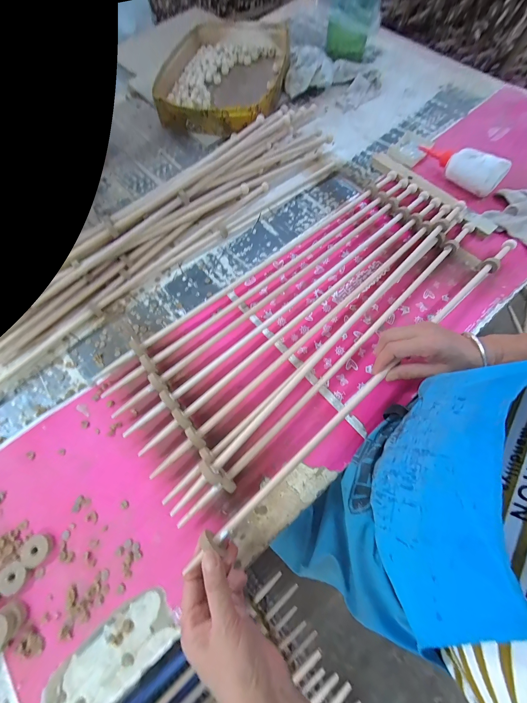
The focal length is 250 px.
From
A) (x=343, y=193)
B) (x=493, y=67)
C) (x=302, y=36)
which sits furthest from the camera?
(x=493, y=67)

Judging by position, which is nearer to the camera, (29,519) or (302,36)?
(29,519)

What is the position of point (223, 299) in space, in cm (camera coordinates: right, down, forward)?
(-7.5, -9.5, 46.6)

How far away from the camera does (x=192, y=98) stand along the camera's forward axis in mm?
636

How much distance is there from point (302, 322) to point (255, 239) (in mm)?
209

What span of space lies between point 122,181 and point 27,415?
1.752ft

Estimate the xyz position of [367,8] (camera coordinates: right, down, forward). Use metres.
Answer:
(0.238, -0.788, 0.578)

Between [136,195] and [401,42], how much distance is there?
2.793ft

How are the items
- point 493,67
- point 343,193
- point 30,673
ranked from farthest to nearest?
point 493,67, point 343,193, point 30,673

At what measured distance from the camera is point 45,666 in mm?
296

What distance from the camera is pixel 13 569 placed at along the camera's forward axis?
32.1 centimetres

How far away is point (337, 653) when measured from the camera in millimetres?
772

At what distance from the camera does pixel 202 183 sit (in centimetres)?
54.2

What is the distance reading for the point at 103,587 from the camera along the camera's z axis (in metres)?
0.320

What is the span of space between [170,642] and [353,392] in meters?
0.388

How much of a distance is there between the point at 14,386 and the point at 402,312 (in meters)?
0.670

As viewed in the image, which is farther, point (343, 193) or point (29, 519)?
point (343, 193)

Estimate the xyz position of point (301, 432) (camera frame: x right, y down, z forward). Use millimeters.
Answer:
(56, 121, 377)

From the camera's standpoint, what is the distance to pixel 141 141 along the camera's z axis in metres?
0.638

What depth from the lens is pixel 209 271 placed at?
1.614 ft

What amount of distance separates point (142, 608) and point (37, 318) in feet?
1.561

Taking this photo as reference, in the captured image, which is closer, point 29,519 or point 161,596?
point 161,596

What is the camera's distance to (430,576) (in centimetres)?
17.7
